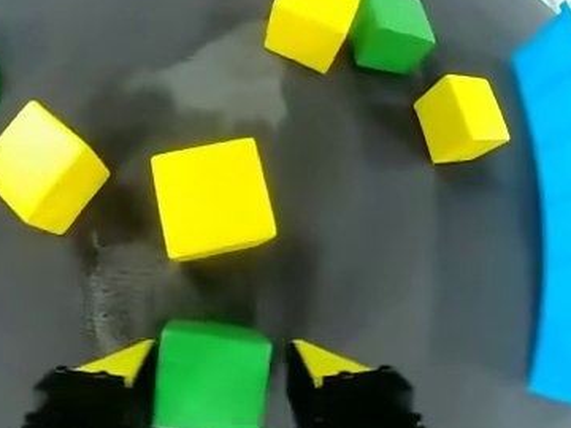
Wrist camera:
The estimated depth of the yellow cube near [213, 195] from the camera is 86 millimetres.
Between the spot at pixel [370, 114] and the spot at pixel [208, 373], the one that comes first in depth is the spot at pixel [208, 373].
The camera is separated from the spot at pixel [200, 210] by 84 millimetres.
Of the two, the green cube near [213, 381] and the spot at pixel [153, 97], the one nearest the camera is the green cube near [213, 381].
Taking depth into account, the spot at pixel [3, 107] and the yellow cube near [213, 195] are 112 millimetres apart.
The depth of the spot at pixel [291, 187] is 122 millimetres.
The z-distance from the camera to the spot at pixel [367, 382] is 81 millimetres.
